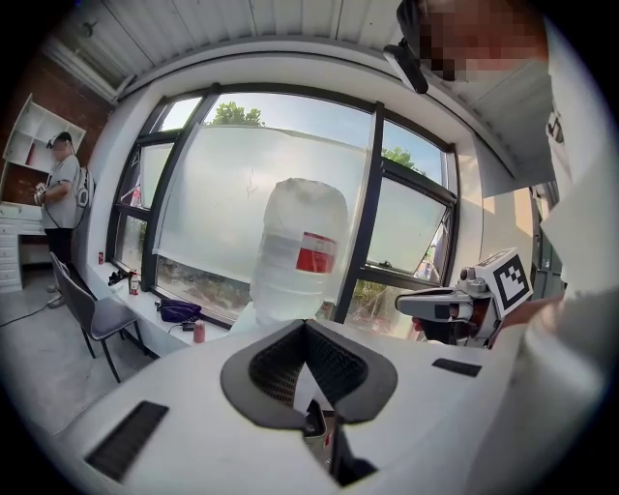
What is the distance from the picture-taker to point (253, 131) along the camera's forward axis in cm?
101.7

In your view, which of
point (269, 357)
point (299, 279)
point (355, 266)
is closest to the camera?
point (269, 357)

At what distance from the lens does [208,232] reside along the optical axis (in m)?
1.00

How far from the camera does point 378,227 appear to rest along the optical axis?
1.06m

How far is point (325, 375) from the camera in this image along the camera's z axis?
0.07 m

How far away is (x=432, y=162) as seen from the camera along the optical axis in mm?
1125

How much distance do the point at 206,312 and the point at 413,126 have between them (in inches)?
103.47

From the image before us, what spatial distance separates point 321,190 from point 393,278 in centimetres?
93.5

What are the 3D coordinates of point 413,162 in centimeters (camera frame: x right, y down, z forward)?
(100.3, -80.5, 110.3)

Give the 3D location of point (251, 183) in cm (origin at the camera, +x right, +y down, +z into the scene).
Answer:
(-42.4, -48.2, 101.1)

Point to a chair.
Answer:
[96,319]

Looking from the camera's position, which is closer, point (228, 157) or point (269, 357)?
point (269, 357)

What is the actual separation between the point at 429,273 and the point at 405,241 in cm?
47.9

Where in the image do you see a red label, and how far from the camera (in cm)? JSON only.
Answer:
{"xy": [316, 259], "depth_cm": 38.8}

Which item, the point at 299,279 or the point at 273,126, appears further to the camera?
the point at 273,126

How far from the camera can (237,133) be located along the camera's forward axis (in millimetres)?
1011

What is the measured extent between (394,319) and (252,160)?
1.88 metres

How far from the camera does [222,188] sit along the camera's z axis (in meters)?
1.00

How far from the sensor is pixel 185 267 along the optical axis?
3.336ft
